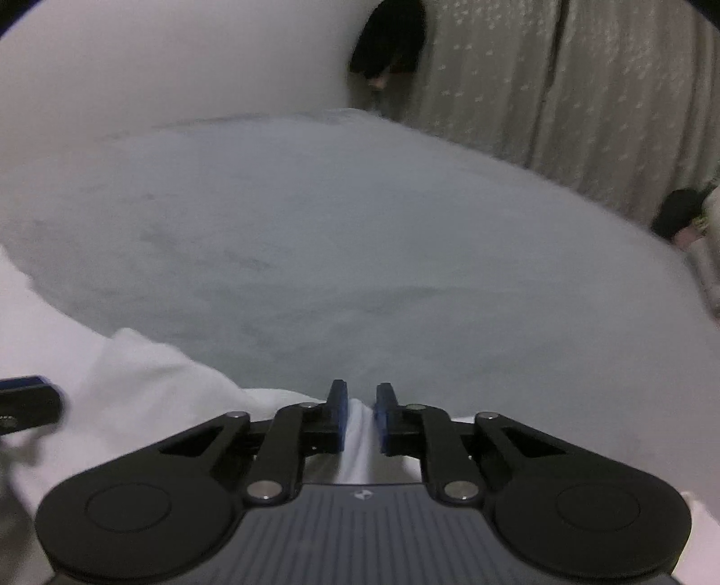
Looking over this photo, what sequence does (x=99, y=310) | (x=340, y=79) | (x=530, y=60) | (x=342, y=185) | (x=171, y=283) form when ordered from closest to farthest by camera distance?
(x=99, y=310) < (x=171, y=283) < (x=342, y=185) < (x=530, y=60) < (x=340, y=79)

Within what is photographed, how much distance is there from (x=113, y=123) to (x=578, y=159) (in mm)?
2575

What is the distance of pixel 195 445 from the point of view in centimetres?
7.4

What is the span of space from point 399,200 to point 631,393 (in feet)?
1.033

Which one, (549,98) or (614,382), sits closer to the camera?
(614,382)

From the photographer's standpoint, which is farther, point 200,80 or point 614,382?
point 200,80

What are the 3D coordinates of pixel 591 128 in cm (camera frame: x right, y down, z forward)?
(140.9, -113.6, 146.6)

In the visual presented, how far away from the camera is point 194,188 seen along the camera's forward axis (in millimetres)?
334

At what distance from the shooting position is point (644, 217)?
1481mm

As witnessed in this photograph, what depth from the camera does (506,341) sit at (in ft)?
0.641

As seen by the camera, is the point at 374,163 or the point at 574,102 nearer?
the point at 374,163

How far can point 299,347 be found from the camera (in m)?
0.166

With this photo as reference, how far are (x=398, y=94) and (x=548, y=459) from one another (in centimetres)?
267.0

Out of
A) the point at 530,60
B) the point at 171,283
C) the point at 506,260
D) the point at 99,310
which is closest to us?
the point at 99,310

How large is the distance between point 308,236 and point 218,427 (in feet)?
0.674

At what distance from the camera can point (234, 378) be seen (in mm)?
142

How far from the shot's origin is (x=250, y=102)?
1.594m

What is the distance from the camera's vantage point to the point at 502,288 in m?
0.249

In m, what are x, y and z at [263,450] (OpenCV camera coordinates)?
(-0.023, 0.032, 0.071)

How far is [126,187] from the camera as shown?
328 millimetres

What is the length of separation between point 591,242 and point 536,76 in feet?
6.290

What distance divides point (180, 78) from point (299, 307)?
175.0 cm

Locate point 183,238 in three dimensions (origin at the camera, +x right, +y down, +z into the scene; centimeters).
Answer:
(-14.5, -6.0, 23.8)
